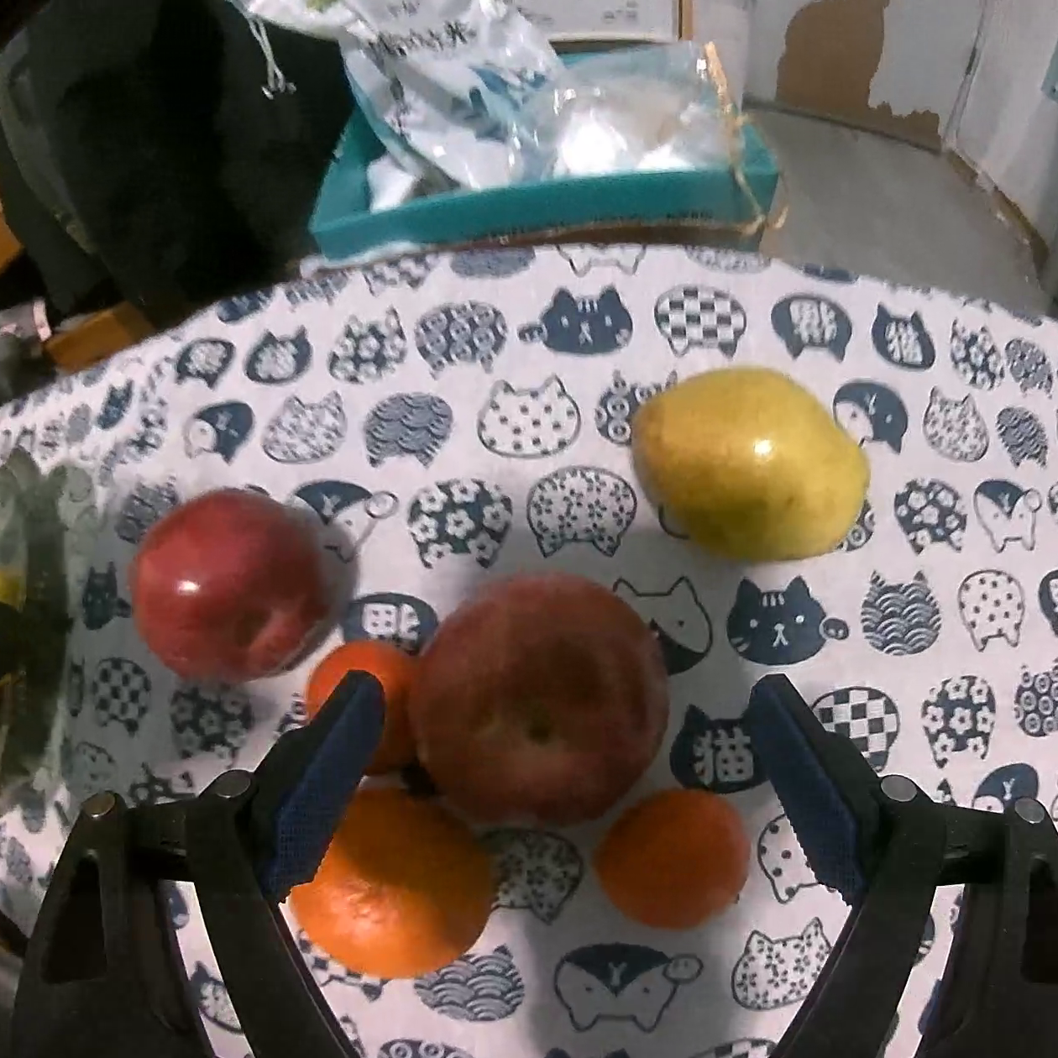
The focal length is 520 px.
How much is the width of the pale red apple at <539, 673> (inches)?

Best guess: 2.7 in.

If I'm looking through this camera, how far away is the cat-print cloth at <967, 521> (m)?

About 0.181 m.

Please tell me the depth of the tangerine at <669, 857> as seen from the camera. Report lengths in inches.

The camera is 4.7 in from the tangerine at <669, 857>.

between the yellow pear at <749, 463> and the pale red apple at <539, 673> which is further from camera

The more distant is the yellow pear.

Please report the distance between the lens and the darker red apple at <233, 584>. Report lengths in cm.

Roughly 13.1 cm.

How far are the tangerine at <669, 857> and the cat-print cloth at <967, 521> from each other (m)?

Close to 0.189 m.

